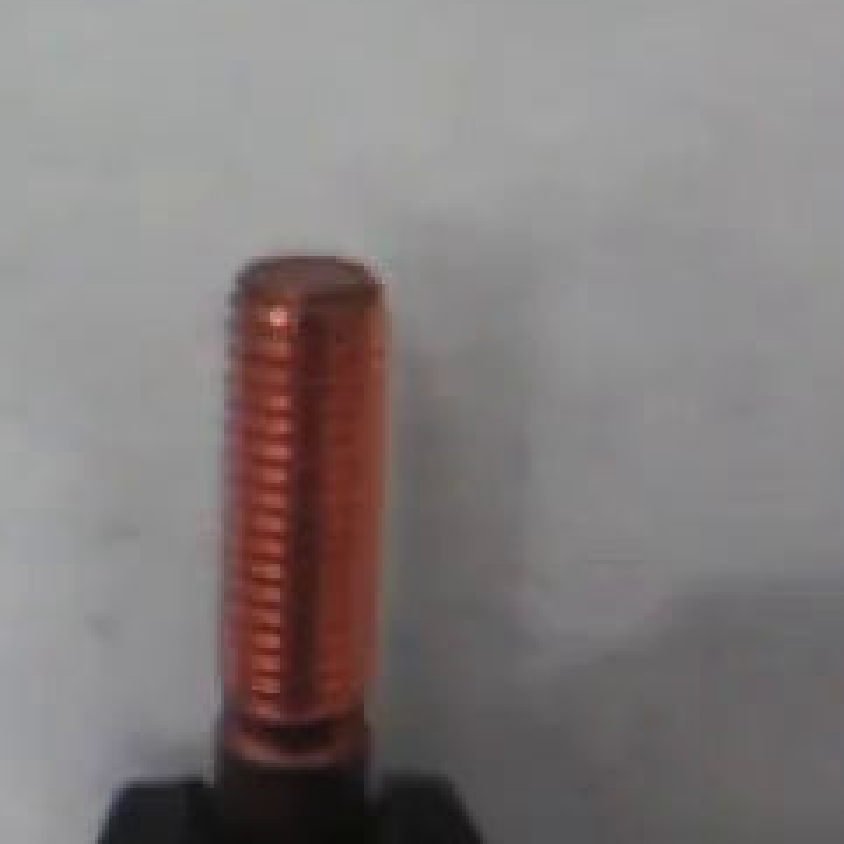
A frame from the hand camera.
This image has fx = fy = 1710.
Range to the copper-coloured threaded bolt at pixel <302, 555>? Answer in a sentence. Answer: Seen from the camera, the copper-coloured threaded bolt at pixel <302, 555> lies at a depth of 0.100 m.
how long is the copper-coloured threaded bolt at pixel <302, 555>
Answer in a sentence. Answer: Tip to tip, the copper-coloured threaded bolt at pixel <302, 555> measures about 0.030 m.
